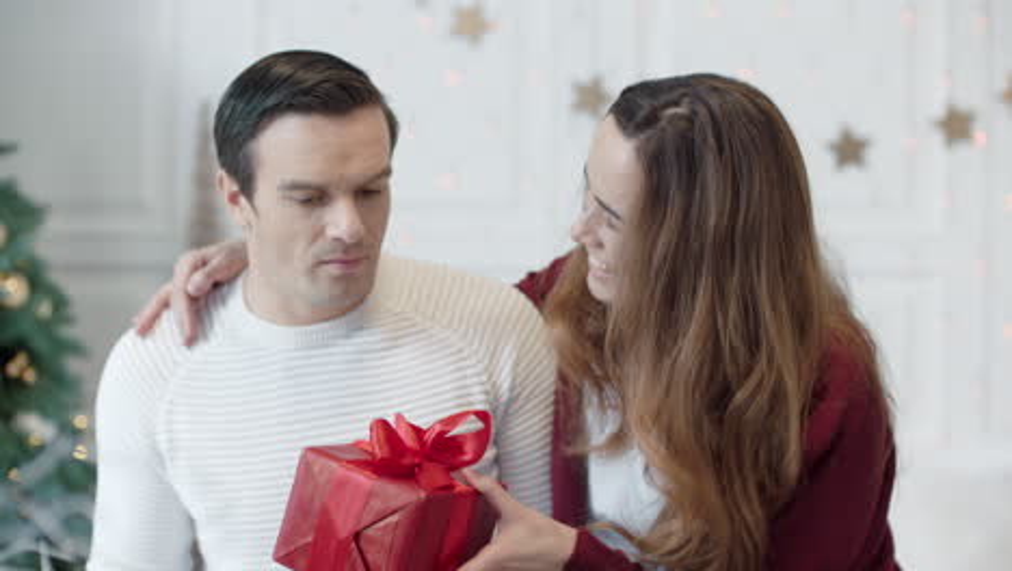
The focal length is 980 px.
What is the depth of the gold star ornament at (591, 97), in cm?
287.7
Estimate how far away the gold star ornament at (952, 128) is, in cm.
284.8
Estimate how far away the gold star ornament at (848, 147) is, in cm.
286.7
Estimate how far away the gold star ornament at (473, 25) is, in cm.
289.3
